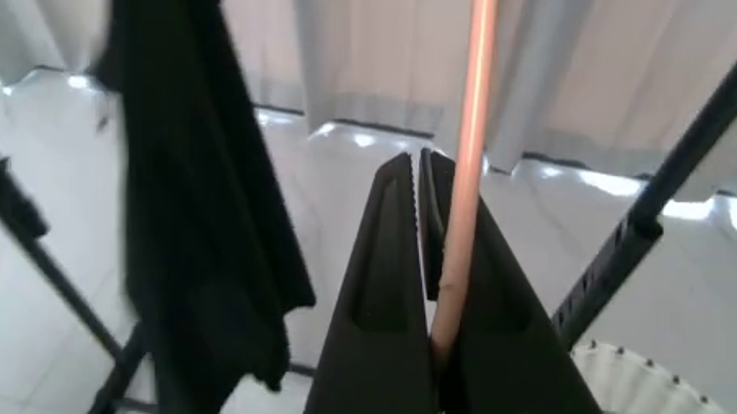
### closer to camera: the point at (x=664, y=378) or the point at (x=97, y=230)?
the point at (x=664, y=378)

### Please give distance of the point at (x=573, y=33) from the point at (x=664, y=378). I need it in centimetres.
approx. 76 centimeters

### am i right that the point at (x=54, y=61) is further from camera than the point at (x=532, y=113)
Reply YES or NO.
YES

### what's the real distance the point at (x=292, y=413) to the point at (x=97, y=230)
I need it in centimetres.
approx. 67 centimeters

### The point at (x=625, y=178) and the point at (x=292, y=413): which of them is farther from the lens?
the point at (x=625, y=178)

